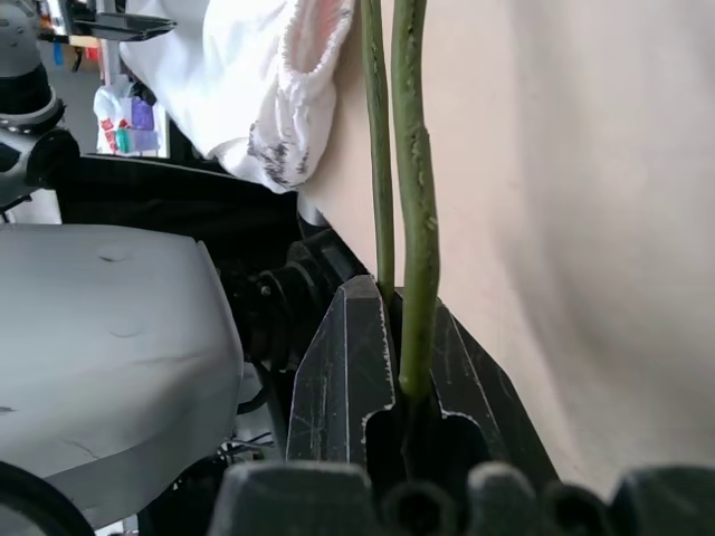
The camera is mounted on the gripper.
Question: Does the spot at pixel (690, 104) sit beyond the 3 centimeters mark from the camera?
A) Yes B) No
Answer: A

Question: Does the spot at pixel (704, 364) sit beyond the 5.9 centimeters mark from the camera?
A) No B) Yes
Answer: B

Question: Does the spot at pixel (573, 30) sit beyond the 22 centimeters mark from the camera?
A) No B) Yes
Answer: A

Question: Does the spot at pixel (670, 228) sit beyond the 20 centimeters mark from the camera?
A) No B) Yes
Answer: A

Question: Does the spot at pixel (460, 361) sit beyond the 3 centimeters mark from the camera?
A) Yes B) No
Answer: A

